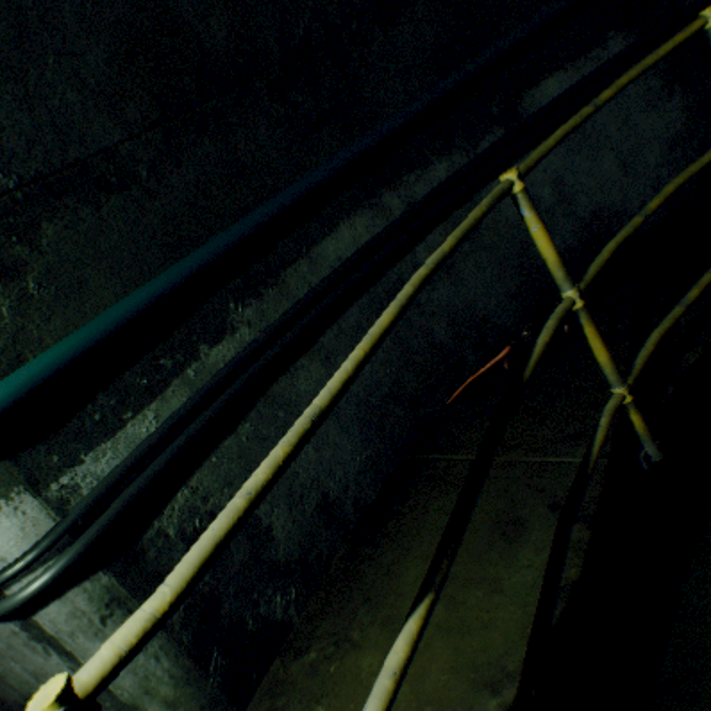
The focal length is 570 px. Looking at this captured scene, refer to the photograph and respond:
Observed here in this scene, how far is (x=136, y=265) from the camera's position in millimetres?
2560

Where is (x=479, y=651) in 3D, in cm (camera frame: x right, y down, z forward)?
(43, 105, 197)

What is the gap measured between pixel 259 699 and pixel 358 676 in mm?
516

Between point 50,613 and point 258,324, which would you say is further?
point 258,324

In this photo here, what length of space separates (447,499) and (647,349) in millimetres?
1126

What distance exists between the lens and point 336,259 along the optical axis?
345 cm

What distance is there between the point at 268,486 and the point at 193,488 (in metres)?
1.60

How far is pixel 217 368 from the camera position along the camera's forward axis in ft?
9.05

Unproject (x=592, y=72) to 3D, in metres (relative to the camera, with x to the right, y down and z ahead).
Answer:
(1.52, -1.82, 4.07)

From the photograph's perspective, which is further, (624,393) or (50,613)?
(624,393)

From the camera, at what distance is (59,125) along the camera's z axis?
2.35 meters

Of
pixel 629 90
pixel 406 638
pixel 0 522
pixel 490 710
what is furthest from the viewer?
pixel 629 90

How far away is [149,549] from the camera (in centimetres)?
223

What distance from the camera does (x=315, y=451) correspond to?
3.08 meters

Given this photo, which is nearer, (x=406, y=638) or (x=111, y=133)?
(x=406, y=638)

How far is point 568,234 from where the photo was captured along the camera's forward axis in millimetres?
4354

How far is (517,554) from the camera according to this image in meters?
2.29

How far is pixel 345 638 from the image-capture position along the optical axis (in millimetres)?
2389

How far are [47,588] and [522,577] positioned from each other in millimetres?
1745

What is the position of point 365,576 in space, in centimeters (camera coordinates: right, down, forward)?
(4, 108, 270)

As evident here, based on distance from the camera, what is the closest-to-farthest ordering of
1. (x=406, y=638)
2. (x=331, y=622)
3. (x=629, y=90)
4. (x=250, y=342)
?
1. (x=406, y=638)
2. (x=331, y=622)
3. (x=250, y=342)
4. (x=629, y=90)

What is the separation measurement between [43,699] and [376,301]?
304 cm

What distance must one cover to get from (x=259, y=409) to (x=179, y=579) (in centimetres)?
205
